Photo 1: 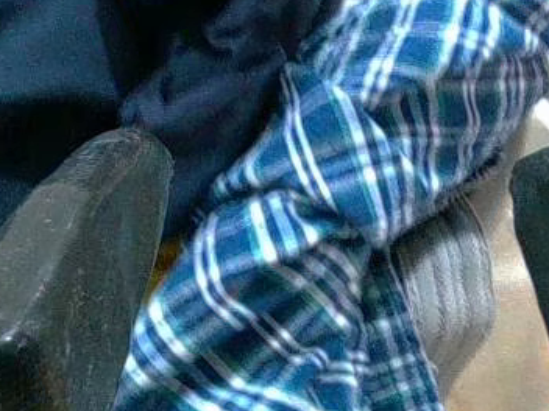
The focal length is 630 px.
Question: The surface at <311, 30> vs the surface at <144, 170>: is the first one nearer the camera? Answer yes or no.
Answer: no

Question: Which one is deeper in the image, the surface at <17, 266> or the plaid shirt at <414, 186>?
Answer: plaid shirt at <414, 186>

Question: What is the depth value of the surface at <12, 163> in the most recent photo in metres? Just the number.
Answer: 0.208

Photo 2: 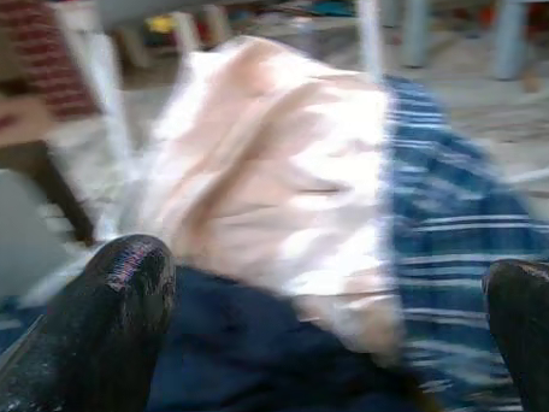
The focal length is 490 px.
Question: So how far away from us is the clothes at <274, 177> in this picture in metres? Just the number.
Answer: 0.288

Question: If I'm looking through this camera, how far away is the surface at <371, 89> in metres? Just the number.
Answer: 0.275

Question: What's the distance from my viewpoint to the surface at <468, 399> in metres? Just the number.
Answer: 0.223

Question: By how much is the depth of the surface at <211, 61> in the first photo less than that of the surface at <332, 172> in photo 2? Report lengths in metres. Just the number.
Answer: 0.096

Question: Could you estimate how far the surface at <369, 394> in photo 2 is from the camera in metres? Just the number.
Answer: 0.251

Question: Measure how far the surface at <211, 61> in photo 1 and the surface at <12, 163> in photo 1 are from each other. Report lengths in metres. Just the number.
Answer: 0.080

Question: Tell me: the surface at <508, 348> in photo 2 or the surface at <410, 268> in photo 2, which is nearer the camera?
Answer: surface at <508, 348> in photo 2

